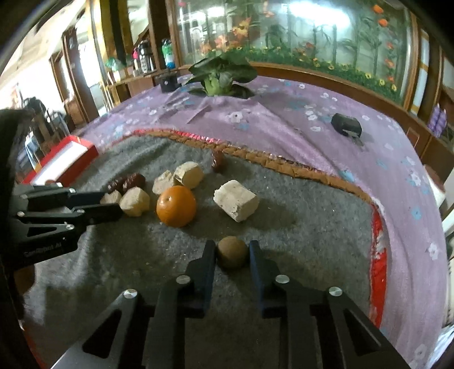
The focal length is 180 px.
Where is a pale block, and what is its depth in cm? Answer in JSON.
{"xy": [240, 203], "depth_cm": 12.8}
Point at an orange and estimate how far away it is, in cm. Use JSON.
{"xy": [175, 205], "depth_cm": 12.8}
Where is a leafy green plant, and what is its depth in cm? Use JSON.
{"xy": [216, 73], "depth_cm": 30.1}
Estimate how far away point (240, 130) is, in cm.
23.5
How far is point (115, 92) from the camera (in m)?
1.485
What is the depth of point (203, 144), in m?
0.210
